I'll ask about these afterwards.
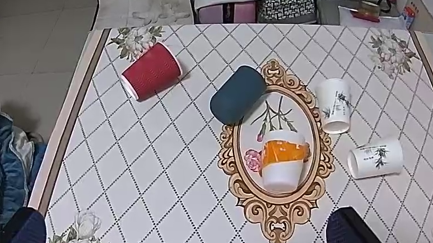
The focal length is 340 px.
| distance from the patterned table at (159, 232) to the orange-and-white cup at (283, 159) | 24.1 centimetres |
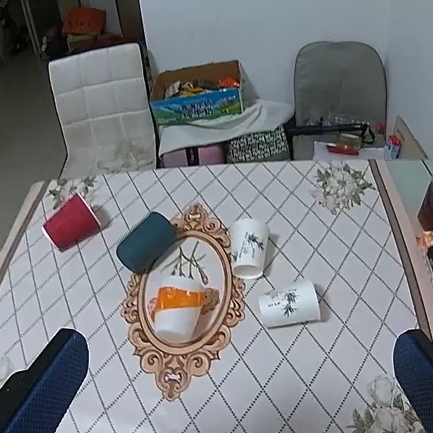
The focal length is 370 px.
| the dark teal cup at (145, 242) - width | 7.6 centimetres |
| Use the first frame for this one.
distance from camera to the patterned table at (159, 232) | 55.5 centimetres |
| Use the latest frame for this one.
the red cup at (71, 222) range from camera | 70.4 centimetres |
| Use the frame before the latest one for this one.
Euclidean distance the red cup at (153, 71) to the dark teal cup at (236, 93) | 17.7 centimetres |
